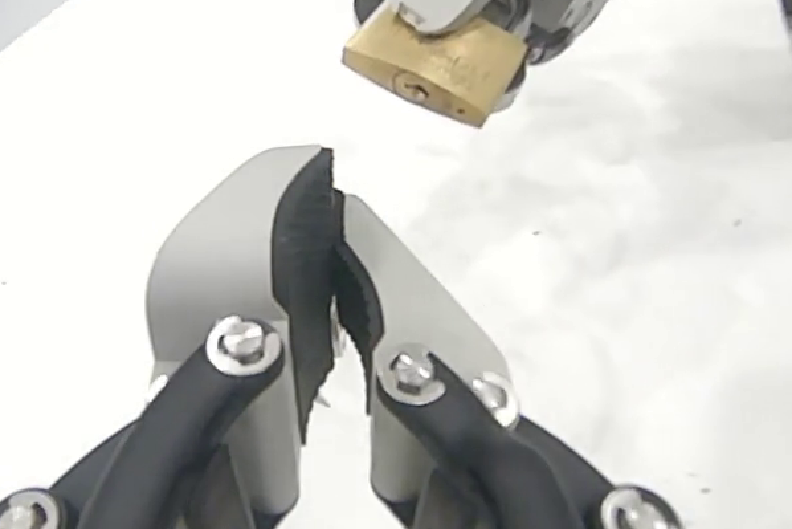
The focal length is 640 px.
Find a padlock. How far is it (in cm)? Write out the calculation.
Location: (433, 62)
Edge pixels: (363, 25), (512, 87)
Size in the image = √((512 − 363)² + (87 − 25)²) = 161 px
Real size ≈ 4.6 cm
Distance from the camera = focal length × real size ÷ size in the image = 640 × 4.6 ÷ 161 = 18.3 cm
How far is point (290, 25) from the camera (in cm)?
51.7
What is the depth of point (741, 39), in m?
0.50
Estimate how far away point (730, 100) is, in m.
0.44
